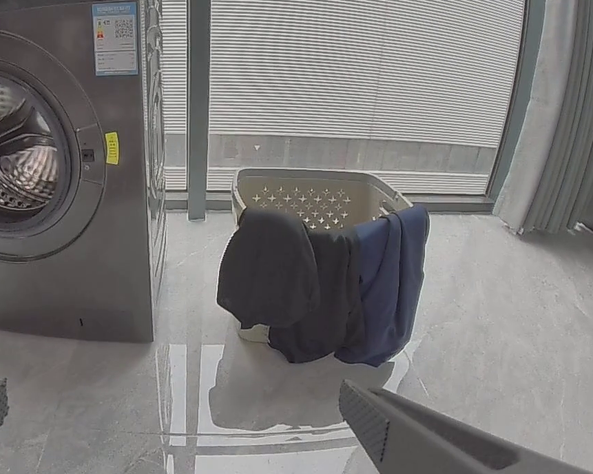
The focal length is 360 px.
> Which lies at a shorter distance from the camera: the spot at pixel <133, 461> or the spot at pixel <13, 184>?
The spot at pixel <133, 461>.
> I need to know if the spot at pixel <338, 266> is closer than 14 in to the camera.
No.
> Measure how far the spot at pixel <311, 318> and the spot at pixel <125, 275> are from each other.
About 15 in.
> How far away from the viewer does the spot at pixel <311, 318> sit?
About 29 in.
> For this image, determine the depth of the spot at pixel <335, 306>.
About 29 in.
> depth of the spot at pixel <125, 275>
About 25 in.
